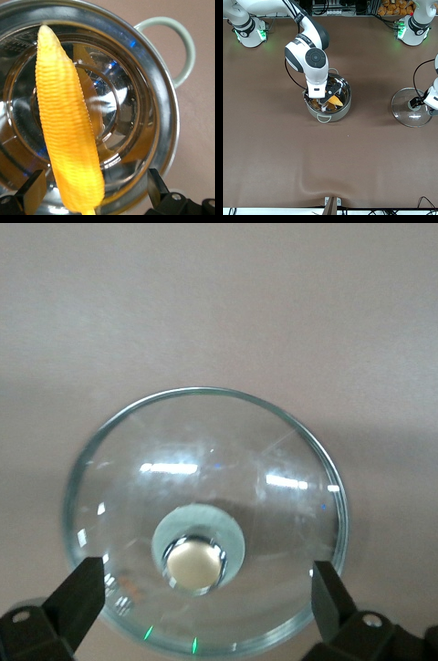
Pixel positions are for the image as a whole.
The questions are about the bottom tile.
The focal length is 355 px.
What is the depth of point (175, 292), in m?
0.275
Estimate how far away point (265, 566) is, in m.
0.309
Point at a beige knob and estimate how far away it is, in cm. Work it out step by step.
Location: (194, 562)
Opposite edges: (167, 555), (222, 575)
Apparent size = √((222 - 167)² + (575 - 555)²) = 59 px
Real size ≈ 4.1 cm
Distance = focal length × real size / apparent size = 355 × 4.1 / 59 = 24.7 cm
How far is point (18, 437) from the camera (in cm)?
29.6
